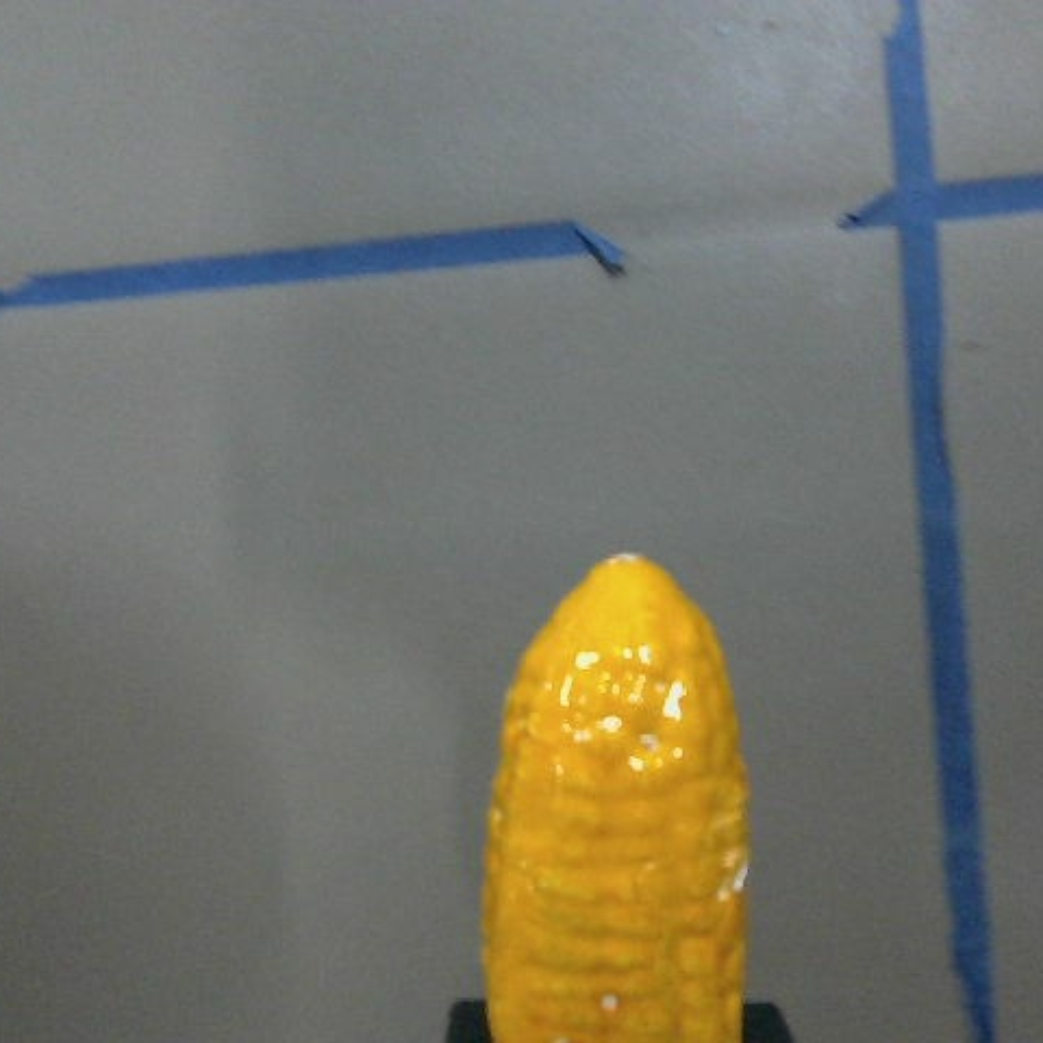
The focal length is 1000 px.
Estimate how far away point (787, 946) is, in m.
0.27
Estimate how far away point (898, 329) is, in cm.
26.6
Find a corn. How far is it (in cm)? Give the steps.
Location: (616, 924)
Opposite edges: (494, 799), (746, 799)
Size in pixels = 746 - 494 = 252 px
Actual size ≈ 3.4 cm
Depth = focal length · actual size / size in pixels = 1000 · 3.4 / 252 = 13.5 cm
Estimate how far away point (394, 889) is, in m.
0.28
